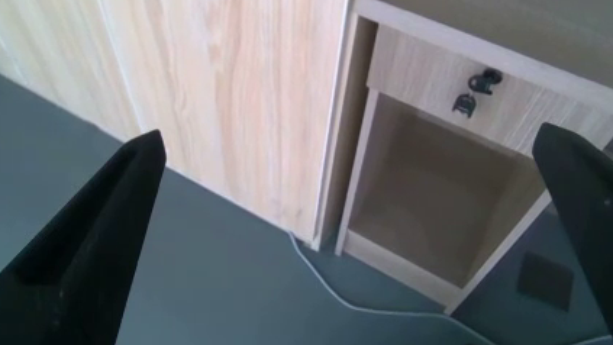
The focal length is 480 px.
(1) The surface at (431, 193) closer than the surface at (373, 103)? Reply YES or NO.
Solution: NO.
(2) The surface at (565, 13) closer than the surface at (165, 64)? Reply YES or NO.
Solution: YES.
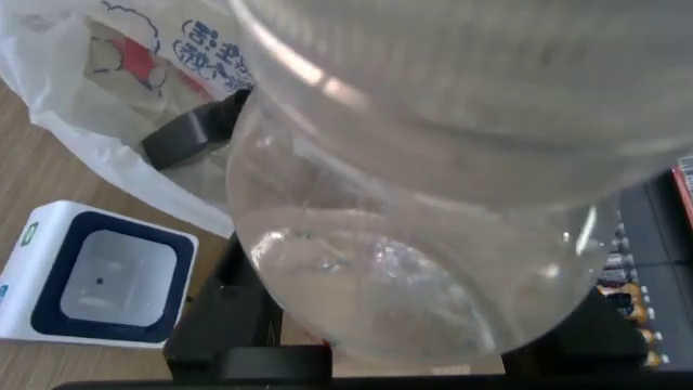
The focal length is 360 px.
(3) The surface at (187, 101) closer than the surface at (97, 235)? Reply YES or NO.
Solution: NO.
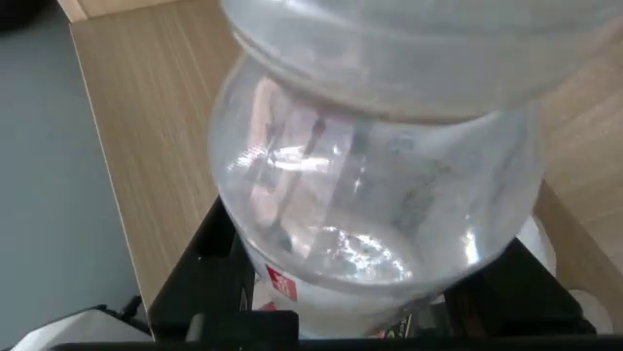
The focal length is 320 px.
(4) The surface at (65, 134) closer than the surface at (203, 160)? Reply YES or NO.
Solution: NO.
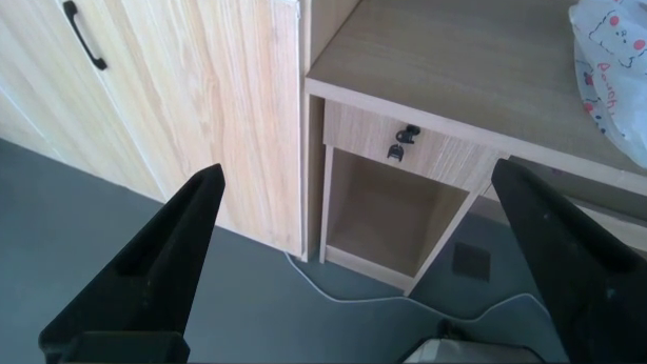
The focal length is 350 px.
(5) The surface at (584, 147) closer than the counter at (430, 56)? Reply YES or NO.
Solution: YES.
